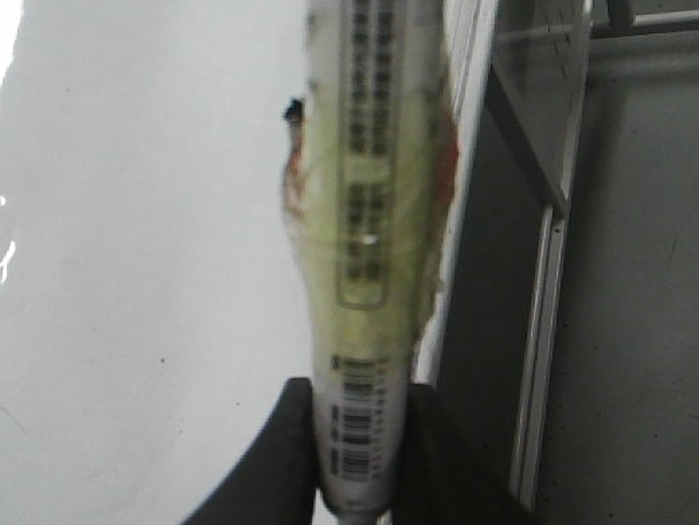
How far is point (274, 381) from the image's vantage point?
9.78 inches

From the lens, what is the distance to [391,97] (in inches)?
2.62

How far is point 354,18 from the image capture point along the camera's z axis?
6.3 centimetres

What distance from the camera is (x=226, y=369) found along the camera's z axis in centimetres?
24.5

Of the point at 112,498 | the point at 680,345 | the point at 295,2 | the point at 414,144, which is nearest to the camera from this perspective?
the point at 414,144

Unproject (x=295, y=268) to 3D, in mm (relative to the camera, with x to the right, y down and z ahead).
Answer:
(-21, 2, 257)

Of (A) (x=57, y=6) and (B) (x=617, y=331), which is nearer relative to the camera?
(A) (x=57, y=6)

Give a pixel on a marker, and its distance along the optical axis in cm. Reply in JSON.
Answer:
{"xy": [367, 216], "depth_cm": 7.3}

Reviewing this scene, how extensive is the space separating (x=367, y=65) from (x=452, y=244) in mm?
206

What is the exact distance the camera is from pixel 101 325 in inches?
9.40

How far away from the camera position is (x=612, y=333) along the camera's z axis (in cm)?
102.5

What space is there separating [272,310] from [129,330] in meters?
0.051

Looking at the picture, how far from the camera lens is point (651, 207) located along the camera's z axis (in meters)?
1.060

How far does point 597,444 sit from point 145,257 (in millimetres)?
907

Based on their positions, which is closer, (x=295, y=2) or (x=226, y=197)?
(x=226, y=197)

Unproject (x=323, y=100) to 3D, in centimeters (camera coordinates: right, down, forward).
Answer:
(-0.3, -1.7, 6.9)

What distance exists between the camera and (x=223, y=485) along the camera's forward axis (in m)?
0.081

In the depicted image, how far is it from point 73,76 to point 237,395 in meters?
0.135
